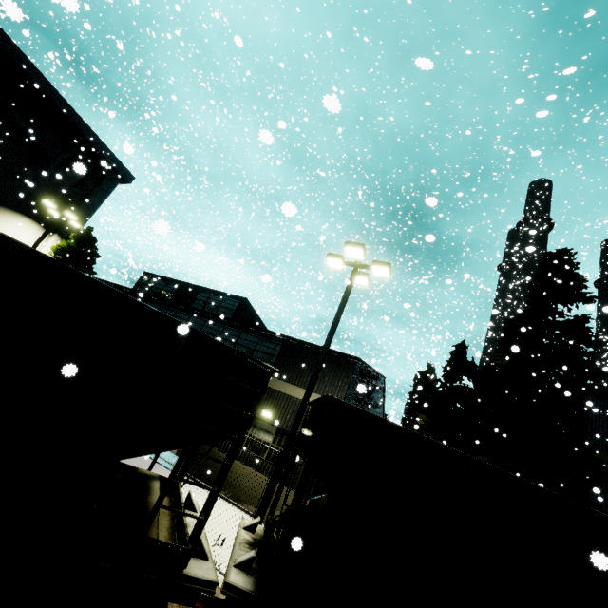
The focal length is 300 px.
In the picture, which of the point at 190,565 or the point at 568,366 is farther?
the point at 568,366

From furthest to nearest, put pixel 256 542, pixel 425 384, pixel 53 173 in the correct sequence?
pixel 425 384 > pixel 53 173 > pixel 256 542

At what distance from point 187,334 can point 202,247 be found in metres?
1.86

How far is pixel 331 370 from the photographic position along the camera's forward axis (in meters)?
14.5

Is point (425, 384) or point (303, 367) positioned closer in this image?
point (303, 367)

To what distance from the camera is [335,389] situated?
14.0m

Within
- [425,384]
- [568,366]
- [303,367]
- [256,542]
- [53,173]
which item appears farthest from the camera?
[425,384]

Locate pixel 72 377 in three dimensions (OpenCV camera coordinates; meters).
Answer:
(-2.95, 0.94, 3.88)

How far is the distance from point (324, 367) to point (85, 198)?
68.2 feet

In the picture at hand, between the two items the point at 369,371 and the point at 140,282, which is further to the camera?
the point at 140,282

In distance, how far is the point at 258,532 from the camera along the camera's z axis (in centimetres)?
643

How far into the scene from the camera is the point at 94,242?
1931 centimetres

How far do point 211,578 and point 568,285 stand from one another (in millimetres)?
21720

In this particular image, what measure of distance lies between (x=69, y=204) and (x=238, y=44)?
22.3 meters

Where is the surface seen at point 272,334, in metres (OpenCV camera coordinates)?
(-1.70, 1.65, 16.28)

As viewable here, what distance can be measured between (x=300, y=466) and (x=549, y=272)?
1888 cm

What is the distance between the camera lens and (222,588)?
165 inches

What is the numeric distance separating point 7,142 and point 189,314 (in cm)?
1449

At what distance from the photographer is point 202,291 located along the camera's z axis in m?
23.3

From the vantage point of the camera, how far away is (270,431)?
14047 millimetres

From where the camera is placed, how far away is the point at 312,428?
5.85 m

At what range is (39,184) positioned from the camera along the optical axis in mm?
19406

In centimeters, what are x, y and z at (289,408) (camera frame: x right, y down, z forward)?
(-69, 485, 1419)
